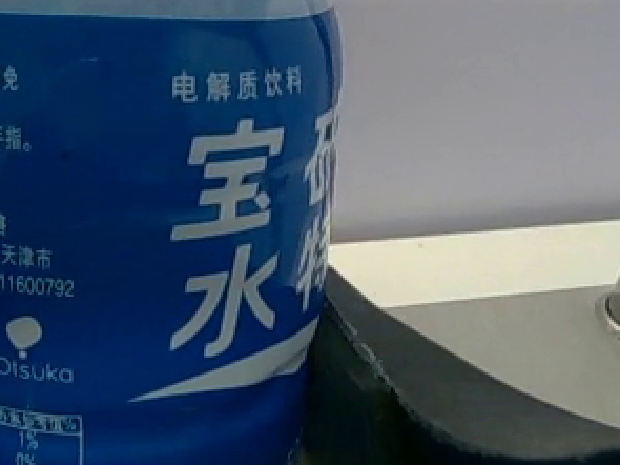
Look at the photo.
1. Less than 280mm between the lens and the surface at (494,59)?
No
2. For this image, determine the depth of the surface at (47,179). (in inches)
Maybe 3.1in.
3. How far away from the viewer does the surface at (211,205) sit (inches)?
It's 3.4in away.
